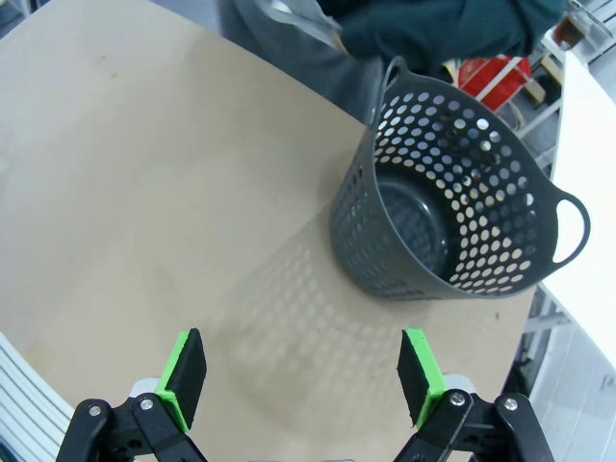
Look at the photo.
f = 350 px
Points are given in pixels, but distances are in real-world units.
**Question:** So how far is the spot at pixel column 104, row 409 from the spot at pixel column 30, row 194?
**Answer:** Best guess: 46.3cm.

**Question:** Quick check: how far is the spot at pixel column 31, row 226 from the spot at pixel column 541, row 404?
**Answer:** 182.6cm or so.

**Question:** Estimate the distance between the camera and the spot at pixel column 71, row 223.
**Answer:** Its depth is about 38.9cm.

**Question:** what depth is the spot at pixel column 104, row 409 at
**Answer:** Roughly 8.4cm.

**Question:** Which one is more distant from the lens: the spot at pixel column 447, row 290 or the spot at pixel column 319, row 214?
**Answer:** I think the spot at pixel column 319, row 214.

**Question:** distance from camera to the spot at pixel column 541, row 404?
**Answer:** The depth is 120.3cm.

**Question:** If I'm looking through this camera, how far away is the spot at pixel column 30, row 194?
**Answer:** The depth is 38.2cm.

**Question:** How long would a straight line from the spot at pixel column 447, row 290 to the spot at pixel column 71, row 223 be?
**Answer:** About 44.9cm, straight-line.

